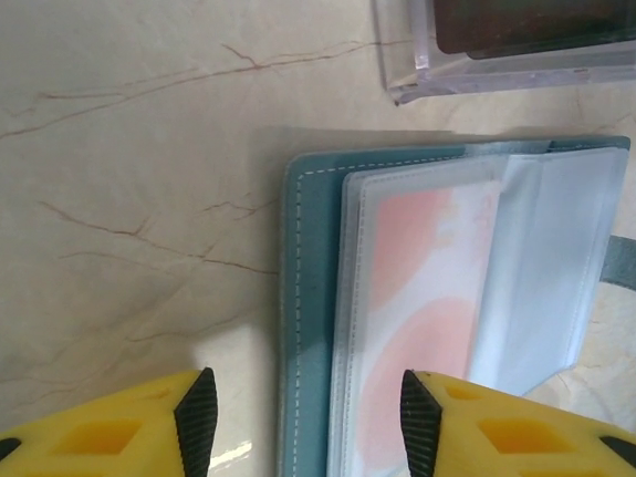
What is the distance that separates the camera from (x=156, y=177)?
3.12 inches

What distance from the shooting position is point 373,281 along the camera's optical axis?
4.06 inches

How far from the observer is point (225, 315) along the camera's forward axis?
9.7 cm

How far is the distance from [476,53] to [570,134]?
83 millimetres

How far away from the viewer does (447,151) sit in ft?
0.390

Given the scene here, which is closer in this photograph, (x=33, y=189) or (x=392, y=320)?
(x=33, y=189)

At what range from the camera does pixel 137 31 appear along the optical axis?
7.0cm

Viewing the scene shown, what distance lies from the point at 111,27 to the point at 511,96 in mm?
112

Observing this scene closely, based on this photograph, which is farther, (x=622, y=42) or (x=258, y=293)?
(x=258, y=293)

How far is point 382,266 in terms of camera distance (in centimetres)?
10.3

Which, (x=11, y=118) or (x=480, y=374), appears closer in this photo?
(x=11, y=118)

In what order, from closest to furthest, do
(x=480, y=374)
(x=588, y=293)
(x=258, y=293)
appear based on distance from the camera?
1. (x=258, y=293)
2. (x=480, y=374)
3. (x=588, y=293)

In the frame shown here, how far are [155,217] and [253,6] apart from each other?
1.73 inches

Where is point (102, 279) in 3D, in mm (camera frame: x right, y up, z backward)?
(-40, -8, -79)

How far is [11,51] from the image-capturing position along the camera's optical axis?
0.062 m

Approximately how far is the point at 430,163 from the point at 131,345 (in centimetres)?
7.9

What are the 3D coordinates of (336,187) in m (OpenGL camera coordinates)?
(0.004, 0.011, -0.095)

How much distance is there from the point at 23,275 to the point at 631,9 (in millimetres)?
112

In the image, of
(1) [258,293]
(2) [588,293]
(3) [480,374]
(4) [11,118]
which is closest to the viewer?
(4) [11,118]

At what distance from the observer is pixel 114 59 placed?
0.228 ft

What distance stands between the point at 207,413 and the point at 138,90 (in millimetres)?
62

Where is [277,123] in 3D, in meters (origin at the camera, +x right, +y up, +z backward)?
(-0.009, 0.024, -0.090)

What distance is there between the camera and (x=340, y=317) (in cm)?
10.3
